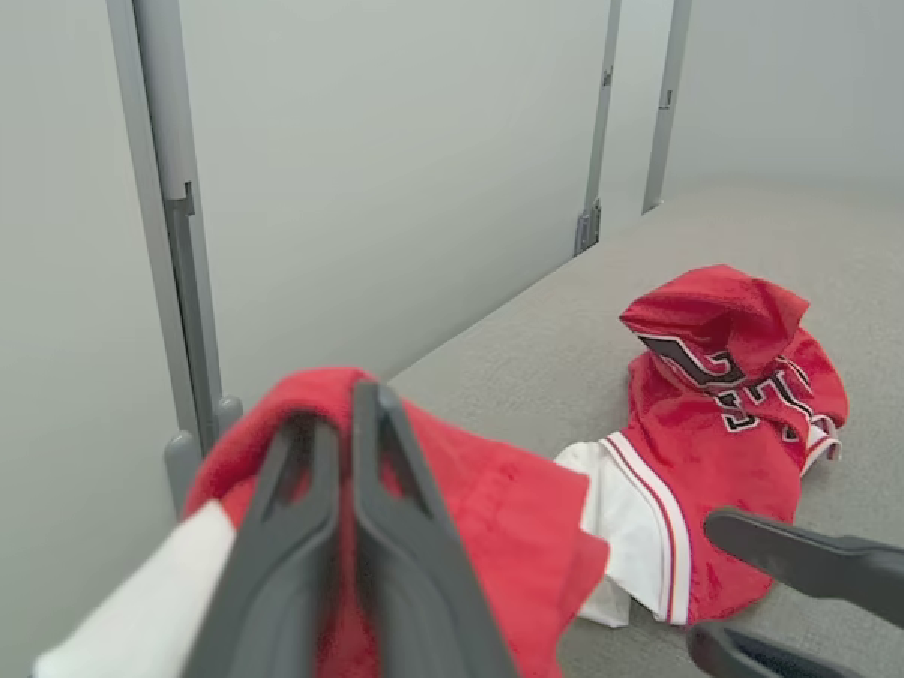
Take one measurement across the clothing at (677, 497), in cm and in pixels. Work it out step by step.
Physical size: about 23.7 cm
Edges: (621, 624), (774, 283)
Apparent size = sqrt((774 - 621)^2 + (624 - 283)^2) = 374 px
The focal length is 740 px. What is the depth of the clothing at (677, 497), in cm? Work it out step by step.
Depth = focal length * physical size / apparent size = 740 * 23.7 / 374 = 46.9 cm
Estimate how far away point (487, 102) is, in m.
1.151
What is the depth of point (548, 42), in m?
1.257
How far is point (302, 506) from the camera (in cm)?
8.6
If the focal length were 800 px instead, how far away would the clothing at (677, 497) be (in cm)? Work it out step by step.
Depth = focal length * physical size / apparent size = 800 * 23.7 / 374 = 50.7 cm
